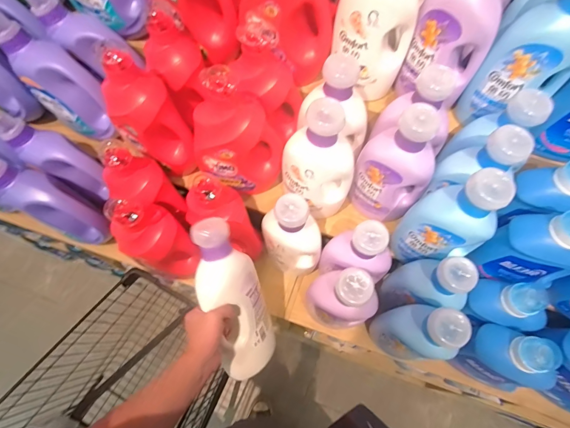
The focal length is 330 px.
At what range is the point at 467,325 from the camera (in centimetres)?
51.5

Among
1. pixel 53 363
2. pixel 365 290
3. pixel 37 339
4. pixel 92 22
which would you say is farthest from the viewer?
pixel 37 339

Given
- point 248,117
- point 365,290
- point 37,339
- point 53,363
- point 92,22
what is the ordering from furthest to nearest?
point 37,339, point 53,363, point 92,22, point 248,117, point 365,290

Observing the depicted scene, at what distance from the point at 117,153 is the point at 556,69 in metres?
0.809

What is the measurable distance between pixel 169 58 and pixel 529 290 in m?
0.820

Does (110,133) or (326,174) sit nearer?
(326,174)

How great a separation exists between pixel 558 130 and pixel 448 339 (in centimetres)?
46.6

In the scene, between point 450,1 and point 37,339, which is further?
point 37,339

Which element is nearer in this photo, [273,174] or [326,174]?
[326,174]

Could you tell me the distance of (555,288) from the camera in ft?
2.280

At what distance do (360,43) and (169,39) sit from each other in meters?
0.370

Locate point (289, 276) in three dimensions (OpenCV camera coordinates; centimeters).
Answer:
(1.2, 16.5, 87.1)

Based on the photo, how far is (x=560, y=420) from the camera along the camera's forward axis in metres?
1.047

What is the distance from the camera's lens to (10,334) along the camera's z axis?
1.619 metres

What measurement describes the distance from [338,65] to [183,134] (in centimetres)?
36.5

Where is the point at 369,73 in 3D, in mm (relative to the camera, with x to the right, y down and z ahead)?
(176, -290, 686)

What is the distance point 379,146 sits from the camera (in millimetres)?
626

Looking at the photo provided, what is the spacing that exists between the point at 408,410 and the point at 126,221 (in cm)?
143.6

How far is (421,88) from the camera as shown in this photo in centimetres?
58.0

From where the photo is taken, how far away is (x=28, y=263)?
1.848 metres

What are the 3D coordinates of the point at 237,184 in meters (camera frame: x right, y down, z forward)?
(-0.109, -0.067, 0.775)

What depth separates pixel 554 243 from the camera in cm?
54.9

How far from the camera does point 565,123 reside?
2.023 feet
